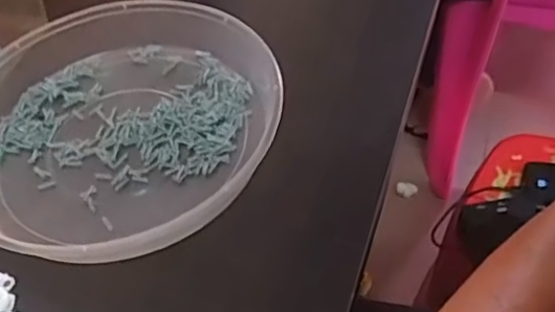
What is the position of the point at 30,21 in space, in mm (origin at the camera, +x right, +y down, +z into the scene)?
(-223, -122, 572)

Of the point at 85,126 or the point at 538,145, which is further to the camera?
the point at 538,145

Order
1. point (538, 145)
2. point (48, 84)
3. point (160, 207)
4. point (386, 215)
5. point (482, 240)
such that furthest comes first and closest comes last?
point (386, 215) > point (538, 145) > point (482, 240) > point (48, 84) > point (160, 207)

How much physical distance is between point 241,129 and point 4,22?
0.933 ft

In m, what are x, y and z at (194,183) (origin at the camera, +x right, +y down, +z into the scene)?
(-0.056, 0.019, 0.425)

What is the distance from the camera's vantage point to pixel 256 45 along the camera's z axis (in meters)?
0.48

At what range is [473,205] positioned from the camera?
72.4 cm

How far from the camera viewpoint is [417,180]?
1.35 meters

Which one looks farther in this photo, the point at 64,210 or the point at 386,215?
the point at 386,215

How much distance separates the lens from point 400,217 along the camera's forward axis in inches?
51.34

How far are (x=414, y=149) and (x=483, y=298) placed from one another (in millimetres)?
1141

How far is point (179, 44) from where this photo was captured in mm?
518

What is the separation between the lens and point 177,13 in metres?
0.50

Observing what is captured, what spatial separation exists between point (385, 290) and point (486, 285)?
973 mm

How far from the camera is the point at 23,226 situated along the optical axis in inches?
16.39

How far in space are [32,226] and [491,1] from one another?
928 mm

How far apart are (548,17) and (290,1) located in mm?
464

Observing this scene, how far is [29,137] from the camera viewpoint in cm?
47.0

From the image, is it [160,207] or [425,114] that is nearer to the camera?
[160,207]

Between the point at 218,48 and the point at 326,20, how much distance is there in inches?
16.69

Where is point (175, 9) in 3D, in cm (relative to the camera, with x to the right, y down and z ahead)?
(-8.1, -11.6, 50.4)

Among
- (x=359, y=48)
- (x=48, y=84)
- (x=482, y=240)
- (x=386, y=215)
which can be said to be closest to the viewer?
(x=48, y=84)

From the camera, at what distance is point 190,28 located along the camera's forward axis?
19.98 inches
